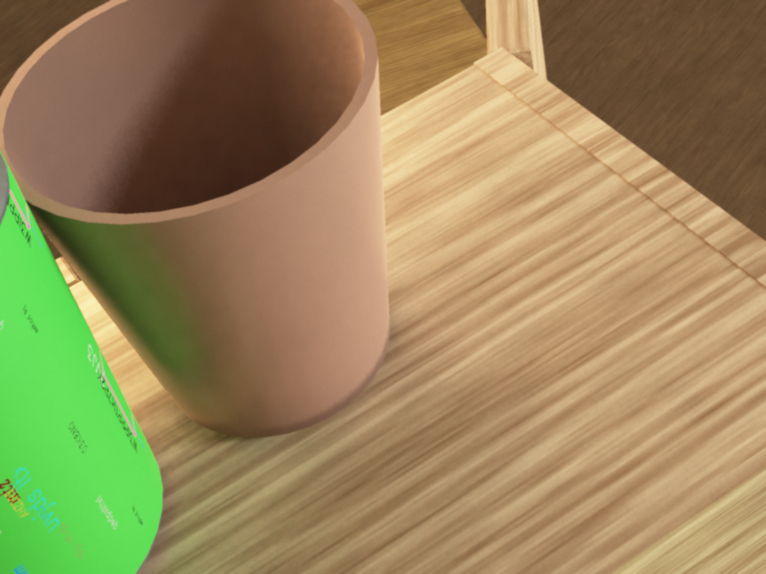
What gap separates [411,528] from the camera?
32.0 centimetres

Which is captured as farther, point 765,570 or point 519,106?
point 519,106

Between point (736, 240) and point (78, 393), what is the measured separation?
0.585ft

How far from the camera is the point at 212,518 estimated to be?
33.2 centimetres

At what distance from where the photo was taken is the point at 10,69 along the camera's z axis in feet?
8.949

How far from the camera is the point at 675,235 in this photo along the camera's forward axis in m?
0.369

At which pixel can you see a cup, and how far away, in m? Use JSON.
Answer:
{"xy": [200, 125], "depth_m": 0.356}

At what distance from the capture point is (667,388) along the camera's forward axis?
33.4 cm

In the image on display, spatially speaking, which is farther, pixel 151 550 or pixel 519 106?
pixel 519 106

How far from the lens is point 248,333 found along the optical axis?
1.013 feet

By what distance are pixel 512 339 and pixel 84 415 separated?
0.117m

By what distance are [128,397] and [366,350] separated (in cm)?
6.9

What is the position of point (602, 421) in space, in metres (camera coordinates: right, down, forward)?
(0.053, 0.033, 0.331)

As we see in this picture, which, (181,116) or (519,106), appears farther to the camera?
(519,106)

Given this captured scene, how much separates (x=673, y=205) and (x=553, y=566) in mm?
118

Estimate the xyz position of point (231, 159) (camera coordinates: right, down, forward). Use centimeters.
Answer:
(-4.0, -3.4, 36.4)

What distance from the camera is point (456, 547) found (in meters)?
0.314

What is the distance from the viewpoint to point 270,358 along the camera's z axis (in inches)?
12.54
